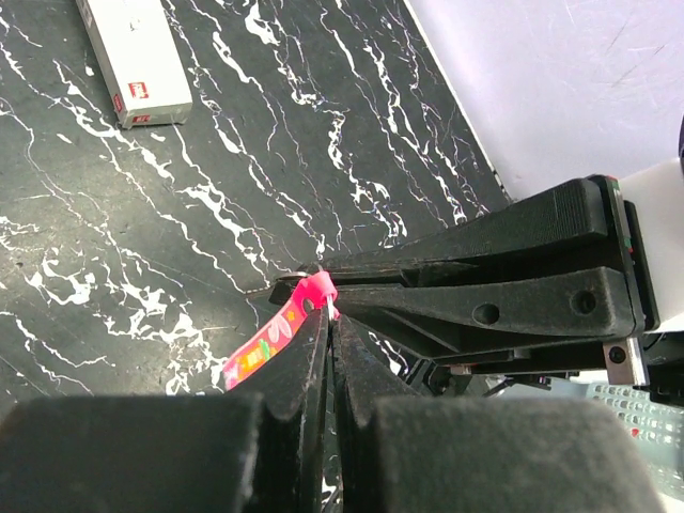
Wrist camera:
[request] The table at (x=160, y=214) from the white box at (x=134, y=53), distance? No need to be exact. Tell me briefly.
[reply] Roughly 124 mm in a straight line.
[request] Work out how far the white box at (x=134, y=53) is from the camera's viewpoint. No need to be exact. Tell me briefly.
[reply] Estimated at 314 mm.
[request] I need to know which is nearer the camera, point (x=391, y=289) or the table at (x=160, y=214). Tell me briefly.
[reply] Going with point (x=391, y=289).
[request] Please determine how far apart point (x=123, y=323) and point (x=576, y=134) are. No need to be exact. Tell me briefly.
[reply] roughly 607 mm
[request] Give me the range from the camera to point (x=265, y=322). No need to be exact. Tell me briefly.
[reply] It's 403 mm away.
[request] How far back is point (x=576, y=134) relative to point (x=510, y=249), as seen by the camera? No need to be exact. Tell me briefly.
[reply] Looks like 419 mm.
[request] Between point (x=123, y=323) and point (x=480, y=204), how much farther out is the latter? No need to be exact. Tell me briefly.
[reply] 297 mm behind.
[request] How much distance lies between point (x=265, y=322) and point (x=510, y=249), point to point? No need to be exact. Tell me briefly.
[reply] Around 285 mm.
